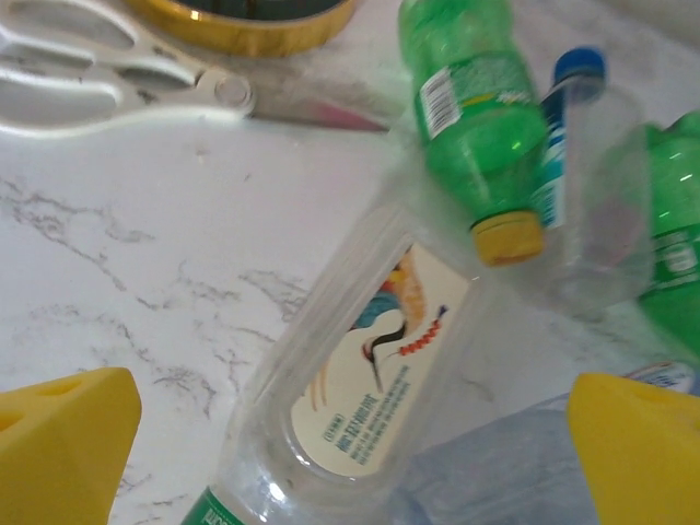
Prompt: Camera distance of the spot at column 237, row 62? Give it in cm. Round it.
Response: 23

Prompt: Camera distance of the spot at column 348, row 349? Give it in cm. Round it.
Response: 13

Prompt: Camera distance of the spot at column 49, row 114? Give it in cm. Round it.
Response: 19

Prompt: Camera distance of the spot at column 205, row 241? Give it in cm. Round it.
Response: 19

Prompt: Camera distance of the spot at column 590, row 296? Give it in cm. Round it.
Response: 22

